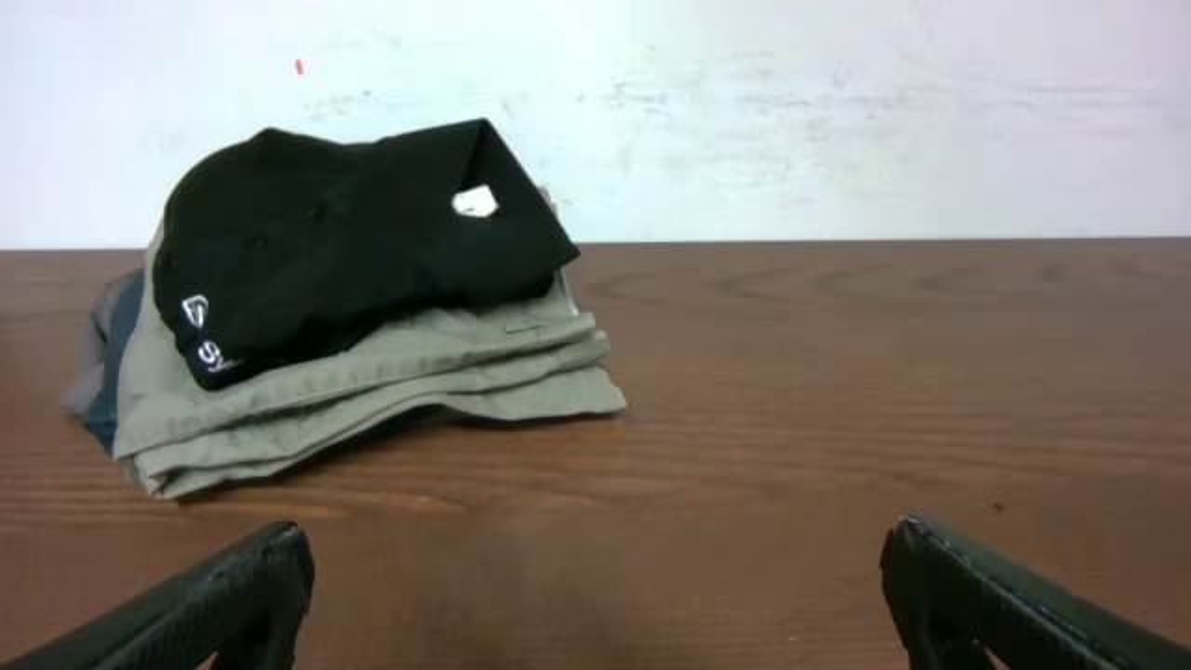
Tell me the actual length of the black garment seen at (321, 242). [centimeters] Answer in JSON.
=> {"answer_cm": 22.7}
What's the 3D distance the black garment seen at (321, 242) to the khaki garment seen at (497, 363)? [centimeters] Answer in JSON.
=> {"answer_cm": 11.8}
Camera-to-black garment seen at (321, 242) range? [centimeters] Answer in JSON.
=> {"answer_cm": 33.3}
